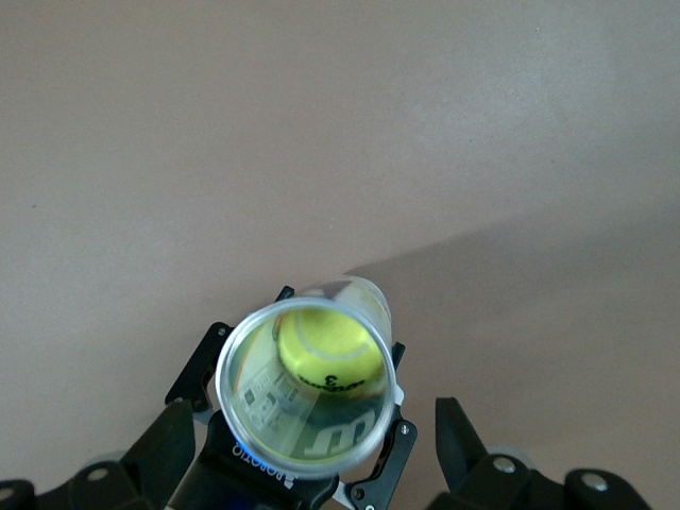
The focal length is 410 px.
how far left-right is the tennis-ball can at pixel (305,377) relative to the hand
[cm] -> Something like 0.8 cm to the left.
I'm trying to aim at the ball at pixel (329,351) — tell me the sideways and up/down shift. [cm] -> Roughly 0.5 cm to the right and 0.5 cm up.
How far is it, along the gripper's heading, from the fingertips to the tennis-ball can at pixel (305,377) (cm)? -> Looks like 4.5 cm.
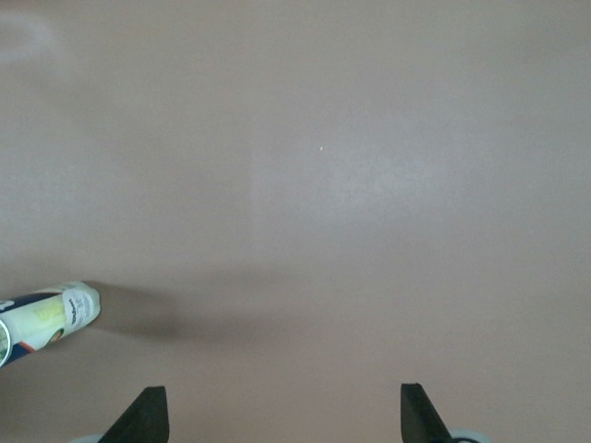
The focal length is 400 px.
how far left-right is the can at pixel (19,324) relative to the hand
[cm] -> Something like 31.5 cm to the left.
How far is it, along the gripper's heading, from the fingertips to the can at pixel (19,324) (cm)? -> Looks like 27.7 cm.
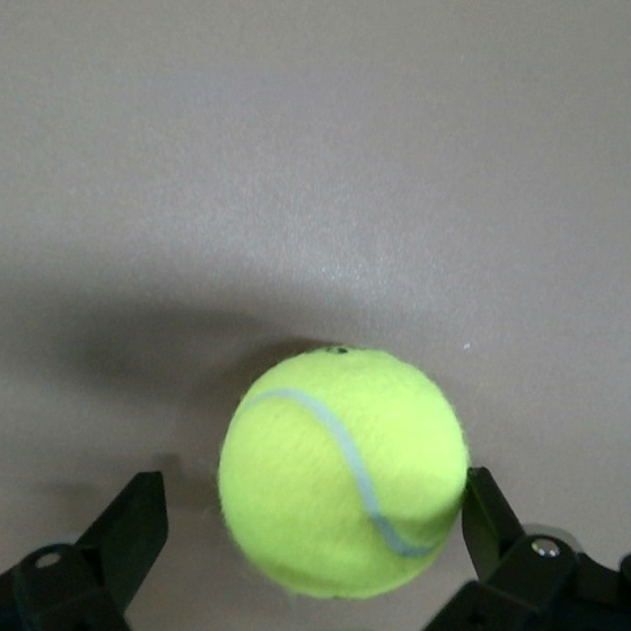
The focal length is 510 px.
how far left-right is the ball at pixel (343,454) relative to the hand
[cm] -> Something like 0.9 cm to the right.
